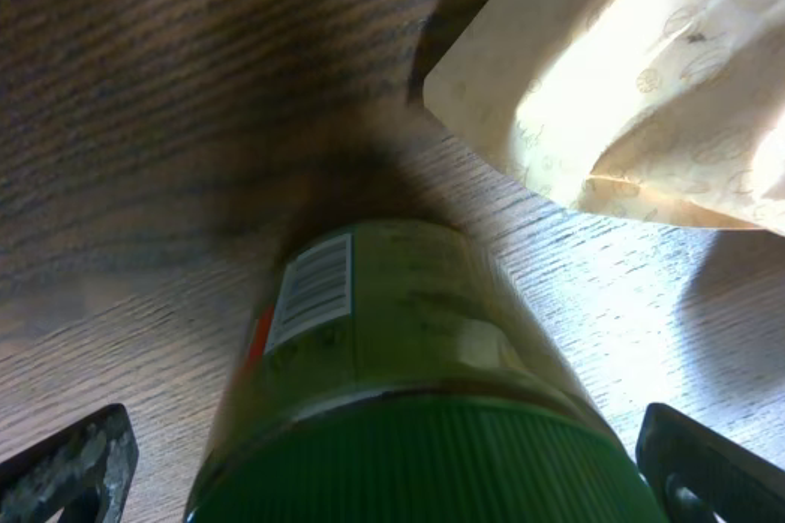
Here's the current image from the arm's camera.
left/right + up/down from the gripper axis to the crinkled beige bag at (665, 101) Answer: 1.9 inches right, 2.4 inches up
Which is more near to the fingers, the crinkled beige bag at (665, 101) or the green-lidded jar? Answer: the green-lidded jar
